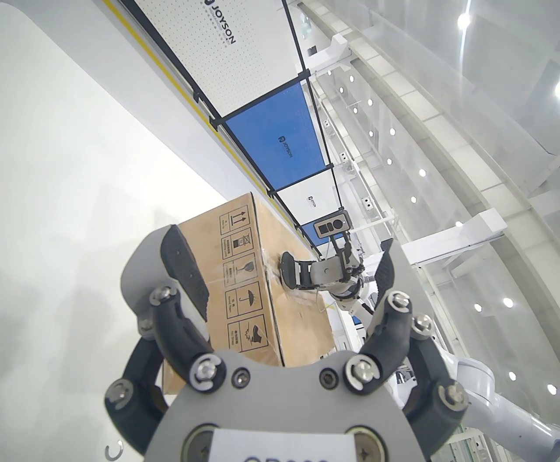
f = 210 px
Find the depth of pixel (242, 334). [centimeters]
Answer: 23 centimeters
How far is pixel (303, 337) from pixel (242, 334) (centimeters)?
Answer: 11 centimeters
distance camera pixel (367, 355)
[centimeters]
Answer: 6 centimeters
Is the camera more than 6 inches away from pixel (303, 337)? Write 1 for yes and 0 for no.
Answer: 1
